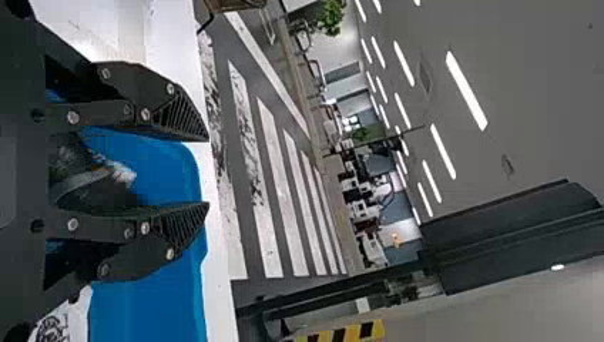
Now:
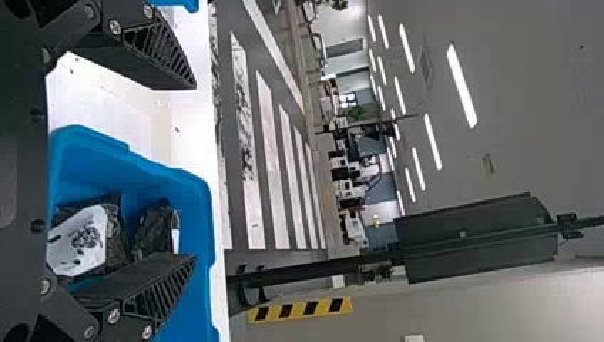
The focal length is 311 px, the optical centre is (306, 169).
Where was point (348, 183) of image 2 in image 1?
[361, 204]
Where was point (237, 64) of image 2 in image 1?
[237, 91]
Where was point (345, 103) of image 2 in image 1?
[349, 126]
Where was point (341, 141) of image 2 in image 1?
[349, 163]
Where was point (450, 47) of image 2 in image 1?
[448, 54]
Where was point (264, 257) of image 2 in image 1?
[282, 285]
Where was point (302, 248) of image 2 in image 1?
[322, 274]
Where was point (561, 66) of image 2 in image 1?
[571, 50]
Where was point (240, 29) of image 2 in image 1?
[238, 59]
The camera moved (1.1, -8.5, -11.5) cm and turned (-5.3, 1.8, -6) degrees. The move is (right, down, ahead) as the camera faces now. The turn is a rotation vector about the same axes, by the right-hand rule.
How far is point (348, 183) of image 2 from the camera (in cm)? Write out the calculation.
In image 1: (361, 204)
Lens distortion: small
With the camera's turn undone = (361, 204) rotated by (5.3, -1.8, 6) degrees = (348, 180)
Parallax in y = 180 - 183 = -3 px, too small to triangulate
Depth by eye ≈ 903.8 cm
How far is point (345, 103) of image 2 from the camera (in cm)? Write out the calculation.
In image 1: (349, 126)
Lens distortion: small
With the camera's turn undone = (349, 126) rotated by (5.3, -1.8, 6) degrees = (346, 101)
Parallax in y = 101 - 103 = -2 px, too small to triangulate
Depth by eye ≈ 833.7 cm
